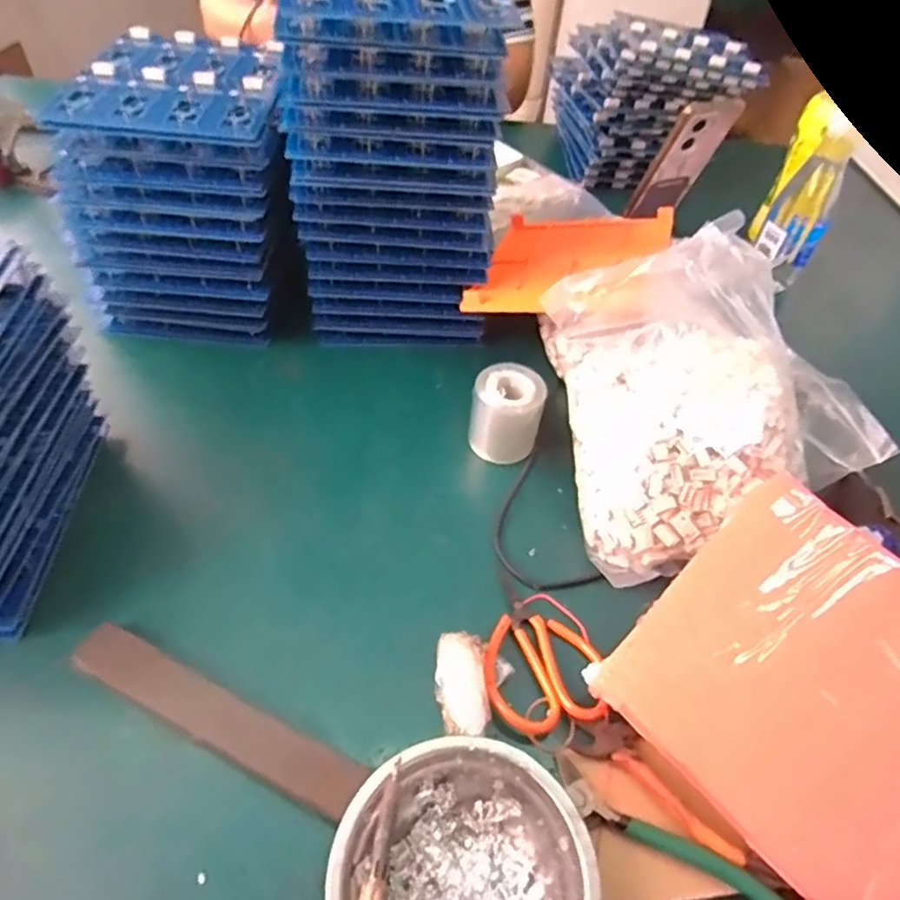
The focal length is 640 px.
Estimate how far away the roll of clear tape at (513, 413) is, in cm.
53.5
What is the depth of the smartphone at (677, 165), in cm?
71.5
